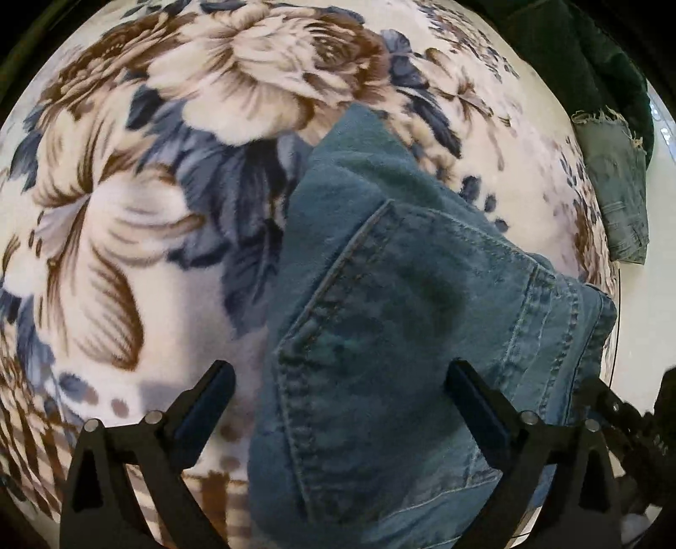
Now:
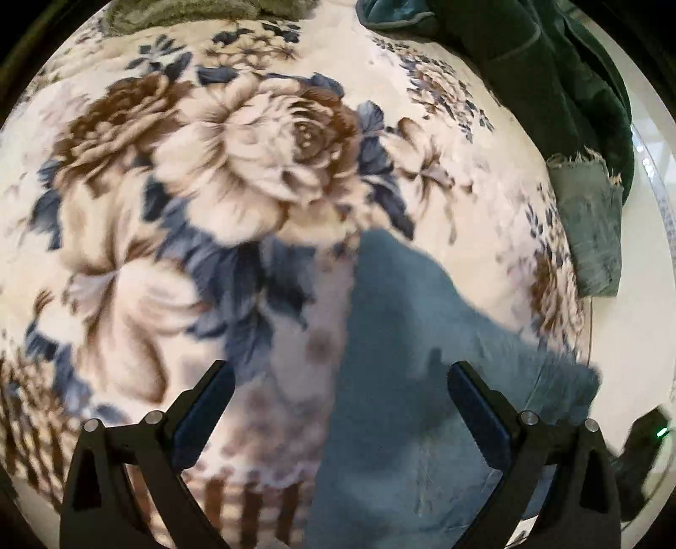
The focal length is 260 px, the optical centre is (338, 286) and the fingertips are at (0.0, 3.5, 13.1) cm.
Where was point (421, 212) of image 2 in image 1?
[466, 131]
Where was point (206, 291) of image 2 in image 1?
[199, 201]
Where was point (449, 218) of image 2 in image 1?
[494, 144]
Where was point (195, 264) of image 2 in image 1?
[187, 169]
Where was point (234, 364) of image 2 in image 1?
[237, 301]
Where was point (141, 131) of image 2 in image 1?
[136, 54]
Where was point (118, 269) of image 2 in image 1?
[92, 192]
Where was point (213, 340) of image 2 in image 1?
[207, 267]
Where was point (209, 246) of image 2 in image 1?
[209, 147]
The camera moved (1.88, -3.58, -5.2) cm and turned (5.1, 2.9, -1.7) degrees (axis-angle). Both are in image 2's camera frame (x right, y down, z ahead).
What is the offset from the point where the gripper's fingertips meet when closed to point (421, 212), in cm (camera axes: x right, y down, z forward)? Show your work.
Match in image 1: (466, 131)
Lens distortion: too large to triangulate
Estimated depth ~ 23.2 cm
Right of the camera ~ 7.9 cm
Down from the camera ~ -7.0 cm
Offset = (right, down, depth) - fingertips = (7.9, -7.0, 23.2) - (0.0, 3.5, 13.1) = (7.9, -10.5, 10.1) cm
Between the fingers? no
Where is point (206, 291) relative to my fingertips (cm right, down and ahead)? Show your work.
Match in image 1: (199, 201)
Lens distortion: too large to triangulate
Estimated depth ~ 15.5 cm
Right of the camera ~ -8.7 cm
Down from the camera ~ 0.4 cm
Offset = (right, down, depth) - fingertips = (-8.7, 0.4, 15.5) - (0.0, 3.5, 13.1) = (-8.7, -3.1, 2.4) cm
Between the fingers? no
